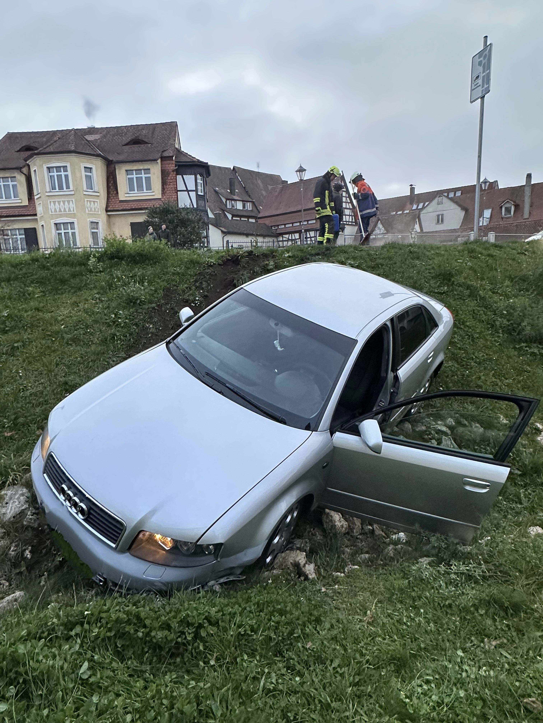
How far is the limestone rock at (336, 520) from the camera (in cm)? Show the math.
Endpoints: (322, 523), (347, 523)
Actual span ≈ 19.9 cm
Span in the image = 347 − 322 = 25 px
Focal length ≈ 470 px
Distance from the camera = focal length × actual span / span in the image = 470 × 19.9 / 25 = 374.1 cm
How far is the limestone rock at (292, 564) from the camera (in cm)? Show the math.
Endpoints: (274, 561), (317, 575)
Actual span ≈ 30.4 cm
Span in the image = √((317 − 274)² + (575 − 561)²) = 45 px
Distance from the camera = focal length × actual span / span in the image = 470 × 30.4 / 45 = 317.5 cm
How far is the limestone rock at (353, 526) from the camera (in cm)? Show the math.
Endpoints: (352, 517), (352, 535)
Actual span ≈ 15.3 cm
Span in the image = 535 − 517 = 18 px
Distance from the camera = focal length × actual span / span in the image = 470 × 15.3 / 18 = 399.5 cm
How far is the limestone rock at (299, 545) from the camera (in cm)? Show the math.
Endpoints: (287, 546), (309, 549)
Actual span ≈ 16.5 cm
Span in the image = √((309 − 287)² + (549 − 546)²) = 22 px
Distance from the camera = focal length × actual span / span in the image = 470 × 16.5 / 22 = 352.5 cm
